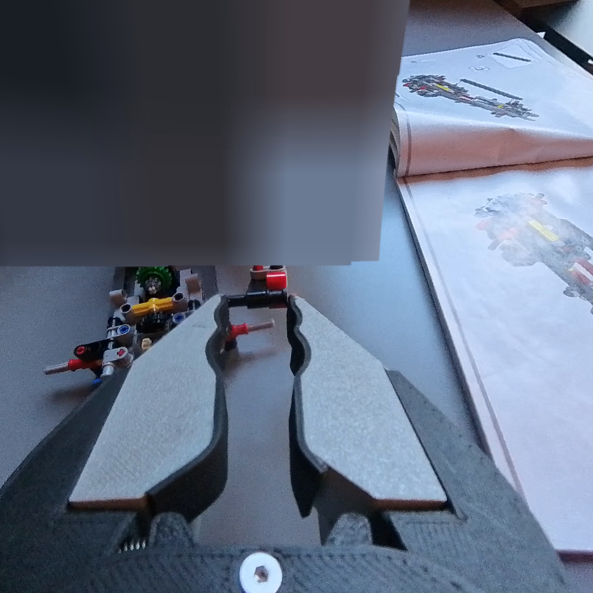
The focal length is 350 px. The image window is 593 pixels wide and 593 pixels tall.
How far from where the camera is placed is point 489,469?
71mm

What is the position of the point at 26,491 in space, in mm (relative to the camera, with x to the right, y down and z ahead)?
(-49, 36, 55)

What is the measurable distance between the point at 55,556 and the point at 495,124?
352 mm

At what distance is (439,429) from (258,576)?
50 mm

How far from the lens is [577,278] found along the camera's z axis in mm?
228

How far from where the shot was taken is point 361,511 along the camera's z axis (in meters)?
0.061

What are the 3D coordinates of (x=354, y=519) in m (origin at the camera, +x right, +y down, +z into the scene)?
(0.009, 0.039, 0.058)

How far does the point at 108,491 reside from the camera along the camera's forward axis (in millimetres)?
57

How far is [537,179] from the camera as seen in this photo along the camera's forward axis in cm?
29.4

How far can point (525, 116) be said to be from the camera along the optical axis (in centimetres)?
32.3

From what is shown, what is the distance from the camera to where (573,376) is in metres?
0.186

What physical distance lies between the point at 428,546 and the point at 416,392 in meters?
0.039

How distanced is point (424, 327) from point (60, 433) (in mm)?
191

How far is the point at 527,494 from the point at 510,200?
204 mm

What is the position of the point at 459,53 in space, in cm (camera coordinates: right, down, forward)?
(18.5, -27.7, 47.6)

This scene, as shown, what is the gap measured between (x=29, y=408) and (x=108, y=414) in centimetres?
16.4

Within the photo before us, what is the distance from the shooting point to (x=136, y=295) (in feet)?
0.712

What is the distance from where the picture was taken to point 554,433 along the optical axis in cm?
16.7
